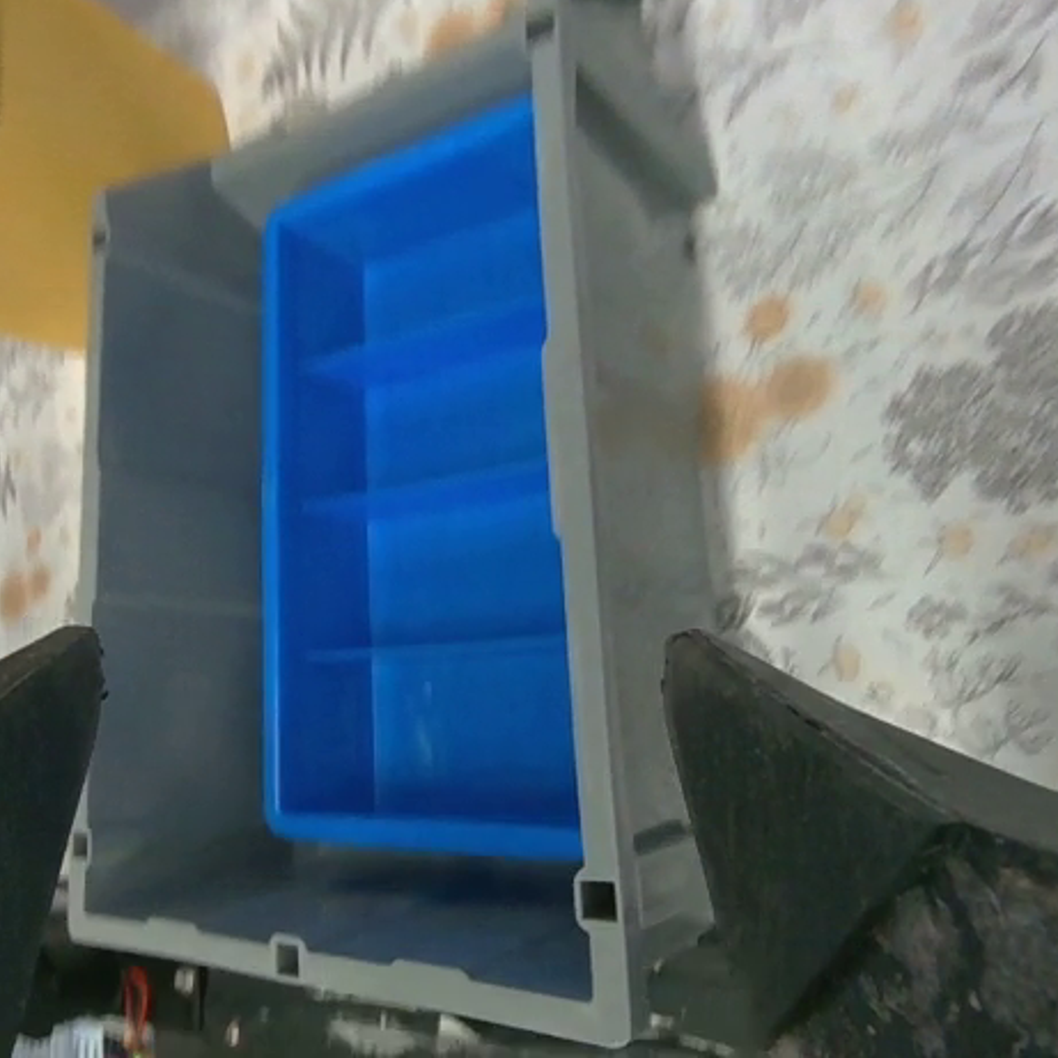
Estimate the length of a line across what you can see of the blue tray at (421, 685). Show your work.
Physical size ≈ 35.1 cm
Edge pixels: (380, 162), (425, 849)
Size in the image = √((425 − 380)² + (849 − 162)²) = 688 px
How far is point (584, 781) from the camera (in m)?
0.33
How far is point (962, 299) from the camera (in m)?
0.43
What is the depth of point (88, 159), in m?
0.62
